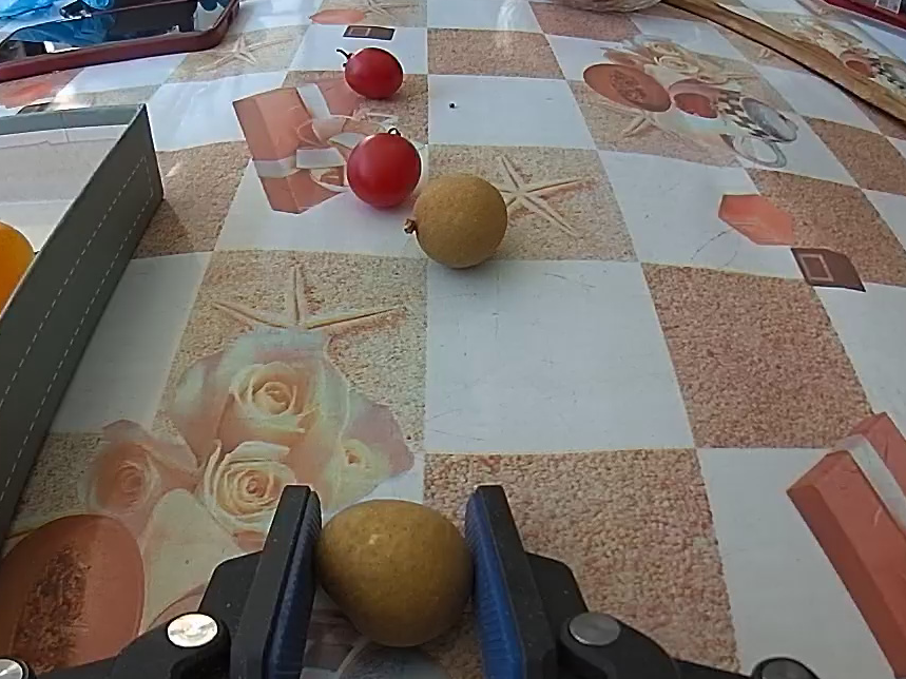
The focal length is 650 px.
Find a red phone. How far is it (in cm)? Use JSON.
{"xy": [192, 23], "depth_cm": 31.6}
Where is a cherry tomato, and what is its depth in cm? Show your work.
Position in the image: (385, 167)
Opposite edges: (358, 196), (410, 143)
Span in pixels = sqrt((410 - 358)^2 + (196 - 143)^2) = 74 px
Actual span: about 2.3 cm
Depth = focal length * actual span / span in pixels = 650 * 2.3 / 74 = 20.2 cm
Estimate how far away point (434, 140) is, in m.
0.229
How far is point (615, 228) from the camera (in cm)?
19.2
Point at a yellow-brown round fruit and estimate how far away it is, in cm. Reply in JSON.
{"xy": [391, 561], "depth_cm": 10.0}
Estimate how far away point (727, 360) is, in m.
0.155
